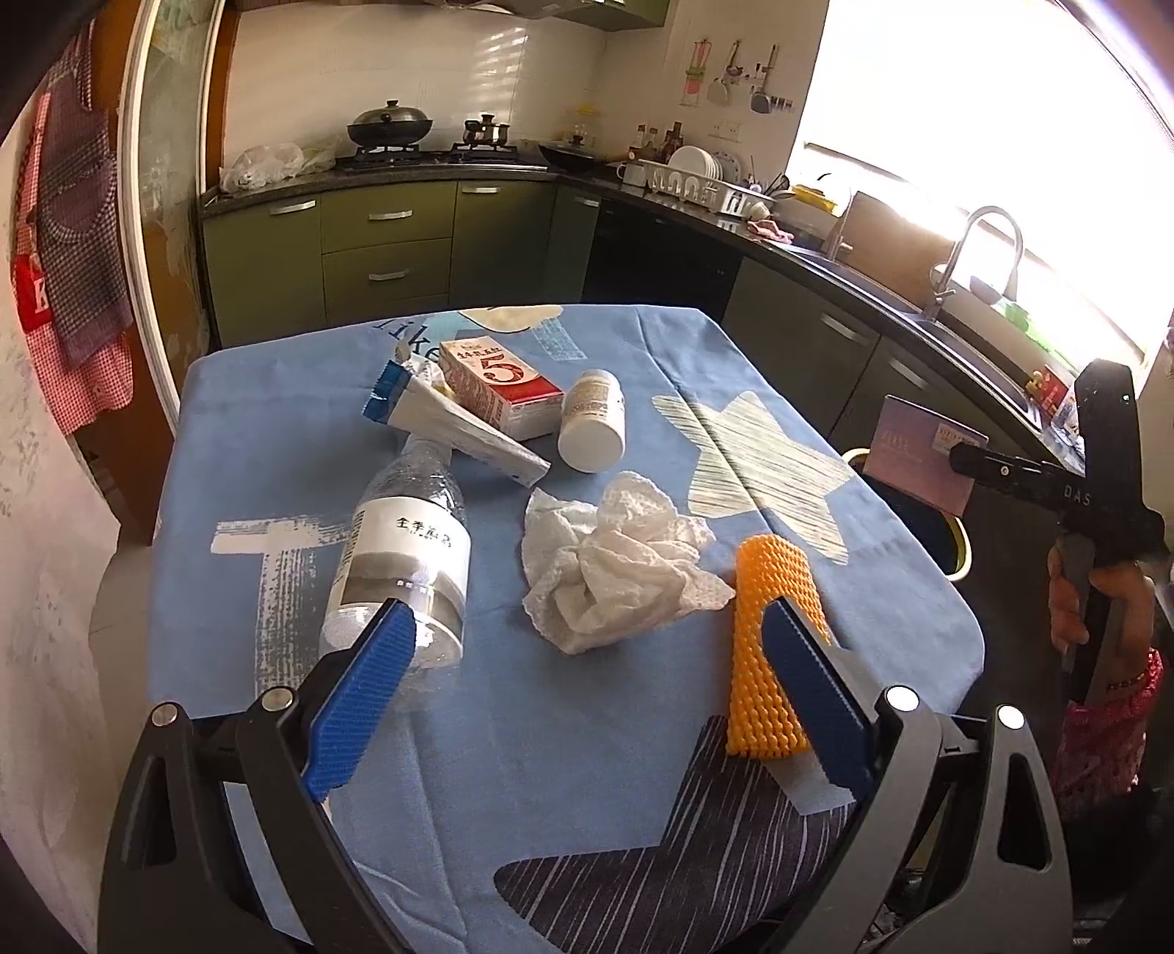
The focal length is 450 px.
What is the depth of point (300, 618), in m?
0.207
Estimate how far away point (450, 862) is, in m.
0.138
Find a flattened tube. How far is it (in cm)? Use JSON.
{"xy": [454, 426], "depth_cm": 27.3}
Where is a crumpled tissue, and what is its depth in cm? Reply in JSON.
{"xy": [617, 558], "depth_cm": 24.2}
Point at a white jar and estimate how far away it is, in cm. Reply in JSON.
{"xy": [593, 428], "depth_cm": 30.8}
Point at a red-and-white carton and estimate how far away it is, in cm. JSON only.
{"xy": [499, 390], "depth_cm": 31.8}
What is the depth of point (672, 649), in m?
0.241
